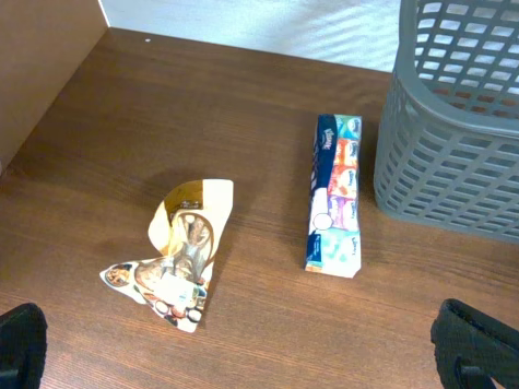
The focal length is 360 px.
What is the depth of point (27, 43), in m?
0.61
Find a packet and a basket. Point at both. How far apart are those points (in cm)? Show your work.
Packet: at (164, 282), depth ≈ 47.6 cm
Basket: at (490, 163), depth ≈ 37.2 cm
Gap in the image plane ≈ 40.0 cm
Depth gap = 47.6 - 37.2 = 10.4 cm
Distance = √(gap in the image plane² + depth gap²) = √(40.0² + 10.4²) = 41.3 cm
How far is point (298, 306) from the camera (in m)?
0.50
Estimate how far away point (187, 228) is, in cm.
51.3
